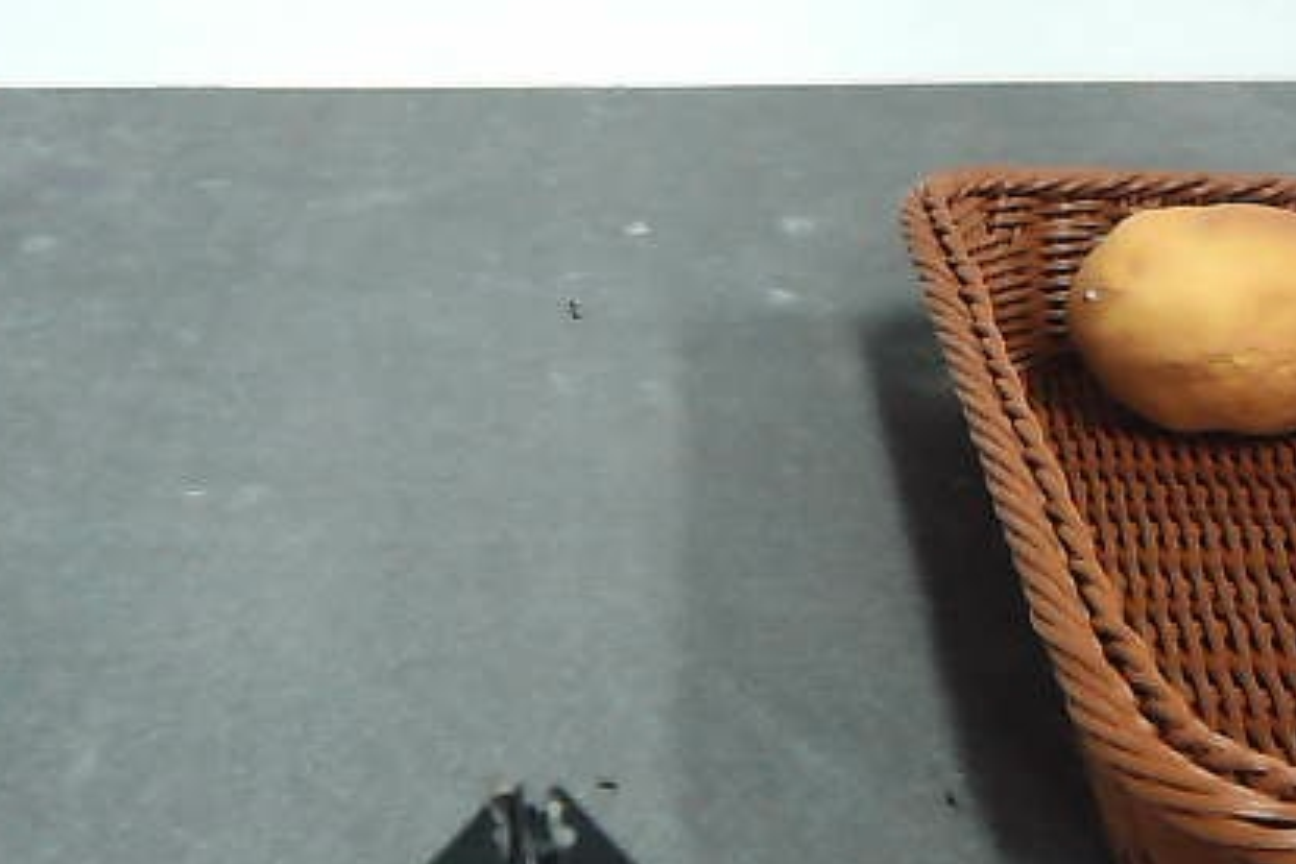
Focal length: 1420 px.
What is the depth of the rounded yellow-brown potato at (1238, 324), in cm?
37.9
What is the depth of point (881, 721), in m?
0.318
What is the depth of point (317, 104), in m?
0.708
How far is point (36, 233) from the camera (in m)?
0.563
